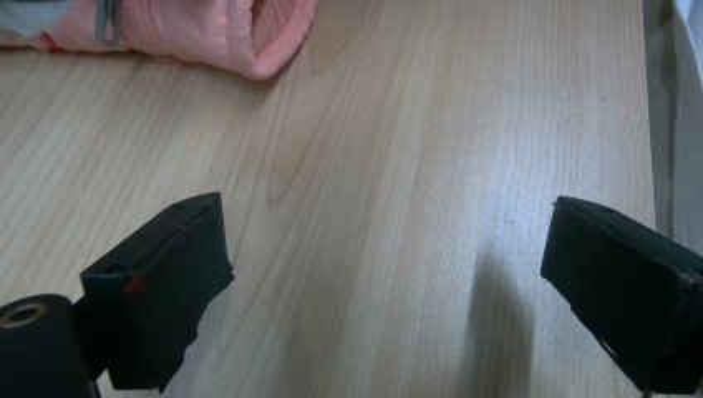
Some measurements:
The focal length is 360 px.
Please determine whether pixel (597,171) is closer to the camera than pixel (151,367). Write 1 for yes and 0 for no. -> 0
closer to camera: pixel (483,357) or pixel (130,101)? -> pixel (483,357)
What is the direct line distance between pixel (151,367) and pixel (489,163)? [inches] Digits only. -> 4.5
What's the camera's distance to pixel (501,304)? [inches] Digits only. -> 4.4
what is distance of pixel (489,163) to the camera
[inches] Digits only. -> 5.0
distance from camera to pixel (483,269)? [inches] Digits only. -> 4.5
